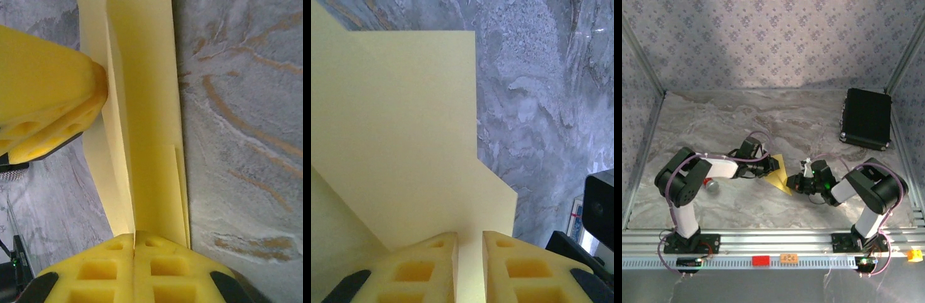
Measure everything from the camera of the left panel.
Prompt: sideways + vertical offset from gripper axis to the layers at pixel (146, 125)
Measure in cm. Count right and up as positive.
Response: [0.5, 4.1]

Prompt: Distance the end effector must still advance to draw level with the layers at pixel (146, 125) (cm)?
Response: 1.8

